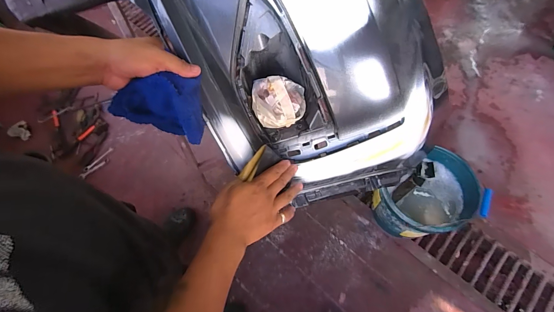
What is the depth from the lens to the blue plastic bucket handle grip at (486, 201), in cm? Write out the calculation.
Edge pixels: (489, 188), (483, 218)
Physical size across the line of sight ~ 9.5 cm
Size in pixels = sqrt((489 - 483)**2 + (218 - 188)**2) = 31 px
Focal length ~ 290 px
Distance from the camera = focal length * physical size / size in pixels = 290 * 9.5 / 31 = 88.9 cm
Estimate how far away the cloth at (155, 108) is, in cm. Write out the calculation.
Edge pixels: (107, 108), (201, 108)
Physical size across the line of sight ~ 14.5 cm
Size in pixels = 201 - 107 = 94 px
Distance from the camera = focal length * physical size / size in pixels = 290 * 14.5 / 94 = 44.7 cm
